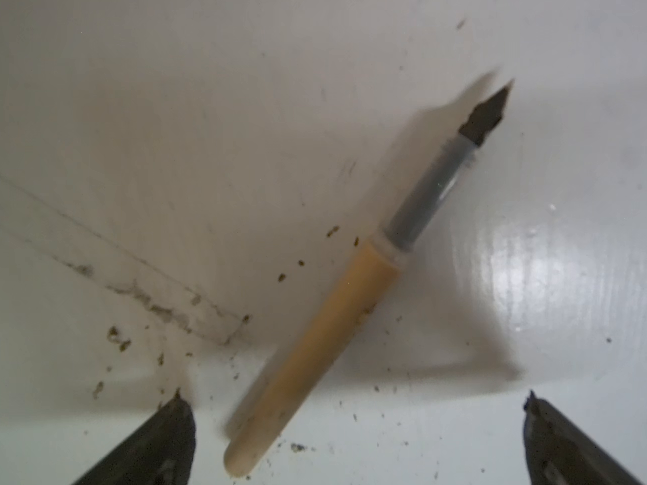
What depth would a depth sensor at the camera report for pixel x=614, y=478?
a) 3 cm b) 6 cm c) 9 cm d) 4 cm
b
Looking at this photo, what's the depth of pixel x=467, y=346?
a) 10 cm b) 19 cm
a
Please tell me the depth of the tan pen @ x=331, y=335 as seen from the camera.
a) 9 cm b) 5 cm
a
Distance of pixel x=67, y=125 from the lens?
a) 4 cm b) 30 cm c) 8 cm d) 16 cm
c
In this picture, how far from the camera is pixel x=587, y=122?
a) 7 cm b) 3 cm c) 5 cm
a
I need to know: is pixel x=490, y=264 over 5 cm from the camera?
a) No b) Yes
b
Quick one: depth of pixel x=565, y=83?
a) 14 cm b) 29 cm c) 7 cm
c
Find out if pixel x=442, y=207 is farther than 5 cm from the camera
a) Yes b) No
a
